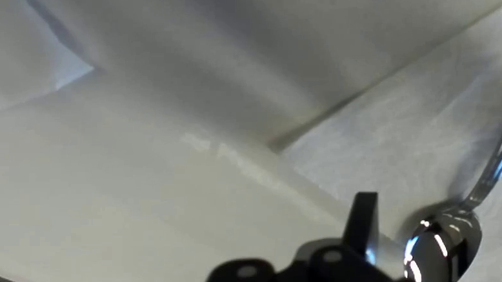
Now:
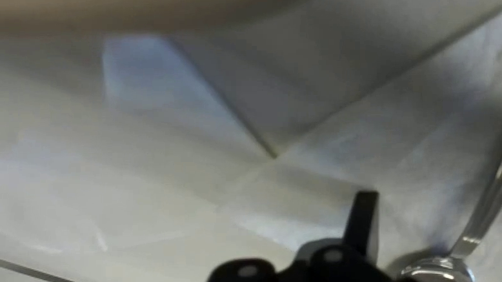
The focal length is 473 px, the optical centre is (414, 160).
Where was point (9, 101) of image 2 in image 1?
out of view
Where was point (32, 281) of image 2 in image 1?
out of view
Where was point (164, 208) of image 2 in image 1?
out of view
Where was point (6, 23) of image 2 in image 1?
out of view
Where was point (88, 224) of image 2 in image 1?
out of view
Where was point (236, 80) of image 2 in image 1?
out of view
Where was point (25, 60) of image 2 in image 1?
out of view
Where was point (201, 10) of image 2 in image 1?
out of view
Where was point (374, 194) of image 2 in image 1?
on the gripper
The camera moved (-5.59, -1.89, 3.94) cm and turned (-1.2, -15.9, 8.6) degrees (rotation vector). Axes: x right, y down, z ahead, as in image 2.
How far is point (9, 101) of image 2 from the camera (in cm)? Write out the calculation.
Same point in image 1: out of view, so can't triangulate
Depth by eye: about 13.7 cm
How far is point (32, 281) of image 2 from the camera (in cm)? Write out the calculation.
Same point in image 1: out of view, so can't triangulate
Depth by eye: about 21.5 cm
